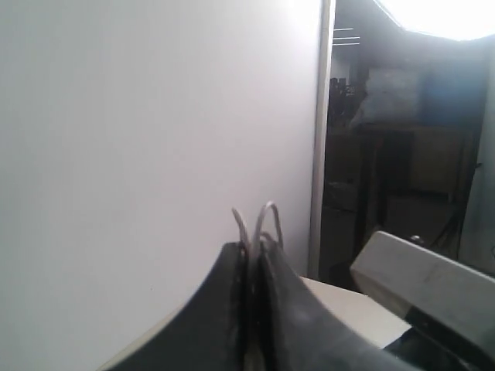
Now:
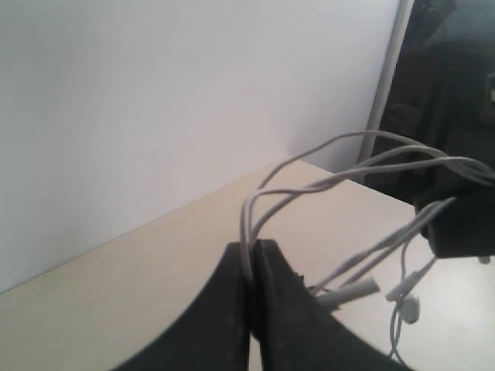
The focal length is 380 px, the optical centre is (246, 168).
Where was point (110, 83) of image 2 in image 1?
[28, 243]
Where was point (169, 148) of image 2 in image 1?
[98, 292]
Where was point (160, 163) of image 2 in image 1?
[89, 310]
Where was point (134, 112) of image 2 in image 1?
[55, 265]
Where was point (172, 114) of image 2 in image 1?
[99, 256]
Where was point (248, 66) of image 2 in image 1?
[172, 192]
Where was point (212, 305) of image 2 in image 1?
on the gripper
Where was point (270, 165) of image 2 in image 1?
hidden
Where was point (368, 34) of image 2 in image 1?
[280, 140]
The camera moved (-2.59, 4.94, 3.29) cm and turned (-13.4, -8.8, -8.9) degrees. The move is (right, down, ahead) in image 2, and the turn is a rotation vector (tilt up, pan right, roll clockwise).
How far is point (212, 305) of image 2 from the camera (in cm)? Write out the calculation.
Same point in image 1: it moves with the camera, so can't triangulate
Estimated depth ≈ 8.0 cm
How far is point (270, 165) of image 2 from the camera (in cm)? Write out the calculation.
Same point in image 1: hidden, so can't triangulate
Estimated depth ≈ 92.8 cm
